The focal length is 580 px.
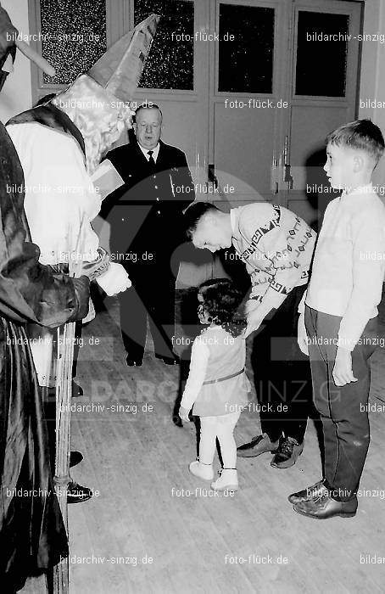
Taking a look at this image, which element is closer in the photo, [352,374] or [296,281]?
[352,374]

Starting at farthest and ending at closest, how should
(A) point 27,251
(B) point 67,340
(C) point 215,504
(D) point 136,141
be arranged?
1. (D) point 136,141
2. (C) point 215,504
3. (B) point 67,340
4. (A) point 27,251

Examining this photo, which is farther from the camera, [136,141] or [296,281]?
[136,141]

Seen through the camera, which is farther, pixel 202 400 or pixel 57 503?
pixel 202 400

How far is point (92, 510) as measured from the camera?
2.12 m

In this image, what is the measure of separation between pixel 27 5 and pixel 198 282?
9.33ft

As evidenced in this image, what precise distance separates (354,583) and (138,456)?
107 cm

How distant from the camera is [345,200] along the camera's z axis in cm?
179

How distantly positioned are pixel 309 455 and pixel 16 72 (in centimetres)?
385

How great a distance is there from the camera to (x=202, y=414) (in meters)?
2.18

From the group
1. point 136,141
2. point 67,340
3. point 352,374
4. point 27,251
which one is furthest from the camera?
point 136,141

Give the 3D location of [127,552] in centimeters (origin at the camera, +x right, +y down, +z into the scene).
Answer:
(-21, 82, 187)

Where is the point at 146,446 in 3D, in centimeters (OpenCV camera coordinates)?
(-21, 67, 262)

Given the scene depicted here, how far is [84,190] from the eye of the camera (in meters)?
1.80

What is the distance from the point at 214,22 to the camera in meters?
5.23

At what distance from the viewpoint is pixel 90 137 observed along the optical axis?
1932mm

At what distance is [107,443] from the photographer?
264cm

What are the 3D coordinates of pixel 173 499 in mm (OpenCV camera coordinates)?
(-72, 758, 2189)

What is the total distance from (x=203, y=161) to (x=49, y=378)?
3849 mm

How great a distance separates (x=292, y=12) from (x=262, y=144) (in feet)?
3.97

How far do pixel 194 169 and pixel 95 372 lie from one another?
263 centimetres

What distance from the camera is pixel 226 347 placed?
2.15 m

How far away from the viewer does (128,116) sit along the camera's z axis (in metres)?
1.93
